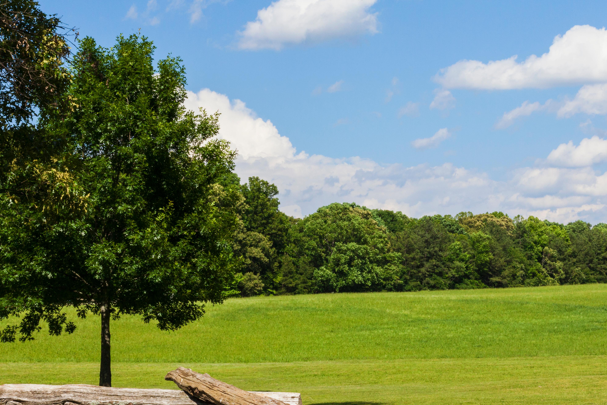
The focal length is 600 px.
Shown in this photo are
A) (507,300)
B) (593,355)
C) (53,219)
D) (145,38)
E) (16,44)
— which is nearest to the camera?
(16,44)

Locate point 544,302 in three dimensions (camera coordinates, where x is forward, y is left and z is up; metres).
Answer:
(49.04, -20.06, -8.28)

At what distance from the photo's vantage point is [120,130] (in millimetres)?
15913

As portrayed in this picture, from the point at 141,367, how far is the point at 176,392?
2648 cm

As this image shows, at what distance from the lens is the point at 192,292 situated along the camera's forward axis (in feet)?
54.9

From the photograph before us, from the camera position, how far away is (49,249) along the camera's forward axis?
50.2ft

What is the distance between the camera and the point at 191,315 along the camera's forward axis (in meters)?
17.5

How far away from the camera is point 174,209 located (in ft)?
54.9

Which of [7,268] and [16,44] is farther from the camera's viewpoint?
[7,268]

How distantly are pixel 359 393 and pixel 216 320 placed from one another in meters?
27.4

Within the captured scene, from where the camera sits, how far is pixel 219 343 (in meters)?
39.2

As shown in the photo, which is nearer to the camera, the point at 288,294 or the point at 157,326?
the point at 157,326

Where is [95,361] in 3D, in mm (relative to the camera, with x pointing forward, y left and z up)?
(36059, 12173, -9312)

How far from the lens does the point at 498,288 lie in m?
74.7

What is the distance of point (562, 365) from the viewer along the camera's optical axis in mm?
25431

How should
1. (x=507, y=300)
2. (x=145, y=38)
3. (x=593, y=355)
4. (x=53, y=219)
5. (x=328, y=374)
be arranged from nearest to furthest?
(x=53, y=219), (x=145, y=38), (x=328, y=374), (x=593, y=355), (x=507, y=300)

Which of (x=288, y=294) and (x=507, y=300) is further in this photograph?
(x=288, y=294)

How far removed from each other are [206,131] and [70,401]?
39.7 ft

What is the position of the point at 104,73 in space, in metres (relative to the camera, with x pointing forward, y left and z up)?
(17.10, 5.47, 3.54)

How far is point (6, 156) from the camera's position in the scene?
12587 millimetres

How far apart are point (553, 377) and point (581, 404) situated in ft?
22.2

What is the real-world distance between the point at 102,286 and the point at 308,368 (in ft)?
48.1

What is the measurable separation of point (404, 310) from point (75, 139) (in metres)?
36.1
